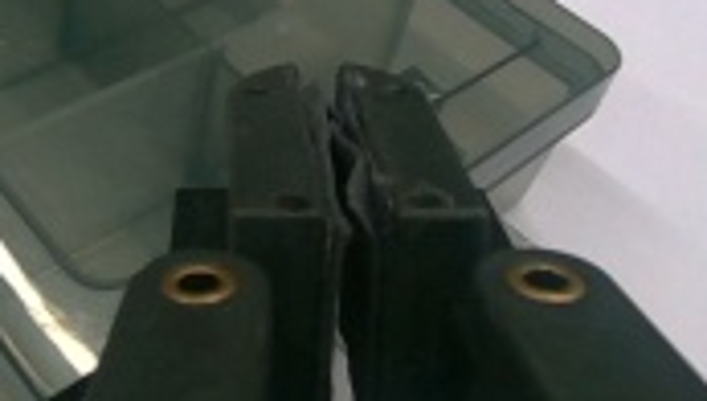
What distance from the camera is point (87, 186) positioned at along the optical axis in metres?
0.162

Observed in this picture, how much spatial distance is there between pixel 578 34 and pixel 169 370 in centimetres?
14.5

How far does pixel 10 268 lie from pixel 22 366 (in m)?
0.028

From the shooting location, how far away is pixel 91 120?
150 millimetres

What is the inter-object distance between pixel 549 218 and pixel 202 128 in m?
0.087

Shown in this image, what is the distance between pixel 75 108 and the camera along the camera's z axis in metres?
0.145

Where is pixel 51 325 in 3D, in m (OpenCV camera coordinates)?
(-0.035, 0.014, 0.102)

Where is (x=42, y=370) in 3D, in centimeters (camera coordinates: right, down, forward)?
(-3.1, 1.7, 8.9)

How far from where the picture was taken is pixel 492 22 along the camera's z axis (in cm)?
19.2

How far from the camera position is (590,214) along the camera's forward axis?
0.219 metres

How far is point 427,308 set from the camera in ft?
0.258

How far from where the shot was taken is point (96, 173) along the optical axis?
16.1 cm

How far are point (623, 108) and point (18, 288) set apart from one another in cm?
18.2

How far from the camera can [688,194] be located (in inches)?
9.12

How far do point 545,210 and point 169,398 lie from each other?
0.552 feet

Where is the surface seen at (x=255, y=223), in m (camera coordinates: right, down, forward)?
(-0.009, 0.002, 0.077)

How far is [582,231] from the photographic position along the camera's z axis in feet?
0.707
